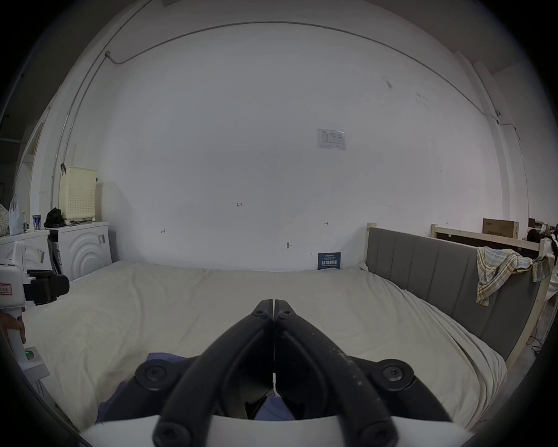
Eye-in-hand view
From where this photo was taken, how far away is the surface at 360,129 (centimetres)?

116.3 centimetres.

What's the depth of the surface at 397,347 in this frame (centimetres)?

34.5 centimetres.

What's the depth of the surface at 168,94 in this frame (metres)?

1.052 metres.

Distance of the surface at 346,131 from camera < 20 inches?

No.

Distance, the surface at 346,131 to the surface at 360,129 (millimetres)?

139 millimetres.

